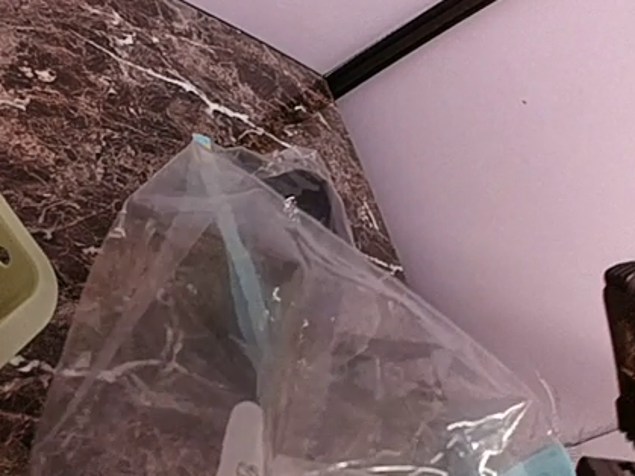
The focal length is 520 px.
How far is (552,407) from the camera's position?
1.926 ft

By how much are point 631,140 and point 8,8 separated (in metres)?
0.663

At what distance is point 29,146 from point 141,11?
22.0 cm

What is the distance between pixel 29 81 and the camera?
0.291 m

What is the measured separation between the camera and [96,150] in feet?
1.034

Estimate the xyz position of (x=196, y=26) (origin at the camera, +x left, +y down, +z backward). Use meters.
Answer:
(0.121, -0.220, -0.497)

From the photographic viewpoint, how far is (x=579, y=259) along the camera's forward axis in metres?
0.591

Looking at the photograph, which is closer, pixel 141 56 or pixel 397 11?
pixel 141 56

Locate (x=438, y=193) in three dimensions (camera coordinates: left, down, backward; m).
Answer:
(-0.167, -0.062, -0.705)

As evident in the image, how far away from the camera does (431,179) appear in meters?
0.712

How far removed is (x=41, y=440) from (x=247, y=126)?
1.154 ft

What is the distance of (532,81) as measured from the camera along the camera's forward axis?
2.112ft

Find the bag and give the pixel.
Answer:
[300, 382]

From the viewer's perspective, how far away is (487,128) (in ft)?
2.216

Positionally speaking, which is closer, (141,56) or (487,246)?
(141,56)

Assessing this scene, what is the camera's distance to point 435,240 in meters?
0.699

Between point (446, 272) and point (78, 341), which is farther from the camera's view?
point (446, 272)

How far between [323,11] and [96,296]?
52.3cm
